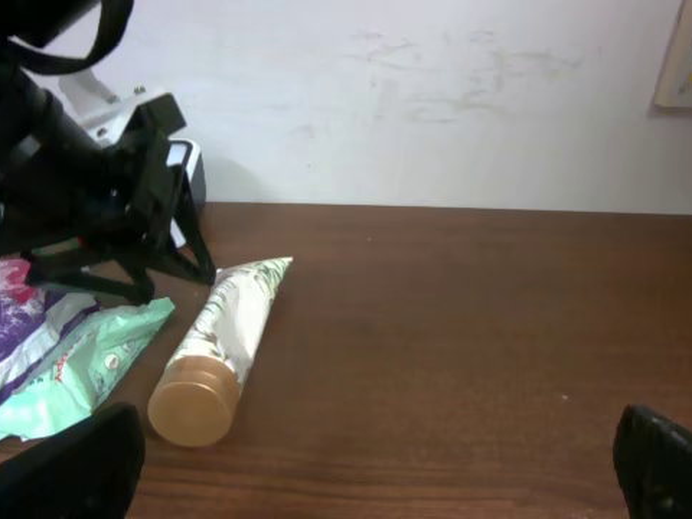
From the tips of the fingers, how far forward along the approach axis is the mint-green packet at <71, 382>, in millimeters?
151 mm
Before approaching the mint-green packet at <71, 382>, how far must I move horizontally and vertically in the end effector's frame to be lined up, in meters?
left: 0.184 m, down: 0.114 m
